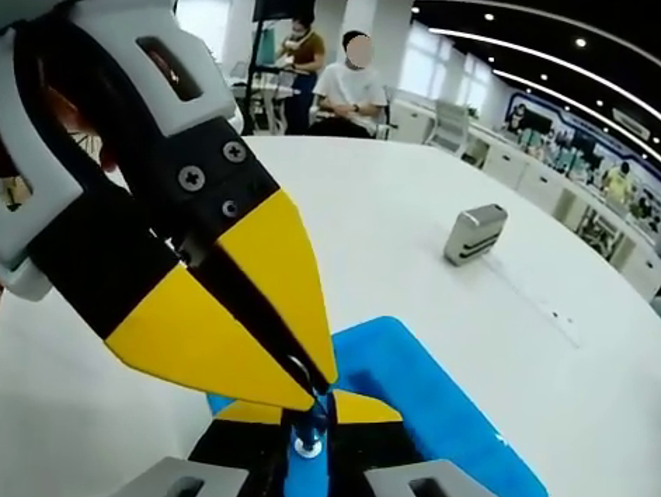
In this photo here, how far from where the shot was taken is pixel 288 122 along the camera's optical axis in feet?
7.24

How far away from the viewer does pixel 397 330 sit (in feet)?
0.58

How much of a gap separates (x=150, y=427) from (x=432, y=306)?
26.6cm

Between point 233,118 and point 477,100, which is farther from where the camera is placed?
point 477,100

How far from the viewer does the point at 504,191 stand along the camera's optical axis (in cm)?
77.1

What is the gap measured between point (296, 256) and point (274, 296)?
1.0 cm

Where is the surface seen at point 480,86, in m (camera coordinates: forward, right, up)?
(4.719, 3.053, 3.177)

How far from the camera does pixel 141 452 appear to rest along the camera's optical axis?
11.5 cm

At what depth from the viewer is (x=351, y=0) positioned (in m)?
2.92

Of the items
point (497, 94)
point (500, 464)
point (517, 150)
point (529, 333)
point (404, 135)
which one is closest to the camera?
point (500, 464)

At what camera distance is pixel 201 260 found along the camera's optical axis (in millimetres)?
62

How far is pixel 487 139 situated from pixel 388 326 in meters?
2.64

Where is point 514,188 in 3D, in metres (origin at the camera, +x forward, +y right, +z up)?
(2.083, 1.528, 0.482)

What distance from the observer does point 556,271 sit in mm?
423

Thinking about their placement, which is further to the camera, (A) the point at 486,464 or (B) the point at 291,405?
(A) the point at 486,464

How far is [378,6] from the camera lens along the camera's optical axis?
2.67m

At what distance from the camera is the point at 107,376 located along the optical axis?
0.14m

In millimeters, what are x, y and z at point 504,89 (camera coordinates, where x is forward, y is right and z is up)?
(4793, 3729, 3289)

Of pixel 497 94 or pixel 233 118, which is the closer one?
pixel 233 118

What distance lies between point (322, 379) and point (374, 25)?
12.776ft

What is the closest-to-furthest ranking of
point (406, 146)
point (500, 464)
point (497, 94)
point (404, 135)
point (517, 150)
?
point (500, 464), point (406, 146), point (517, 150), point (404, 135), point (497, 94)

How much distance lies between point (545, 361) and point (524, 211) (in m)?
0.55

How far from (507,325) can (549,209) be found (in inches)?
87.58
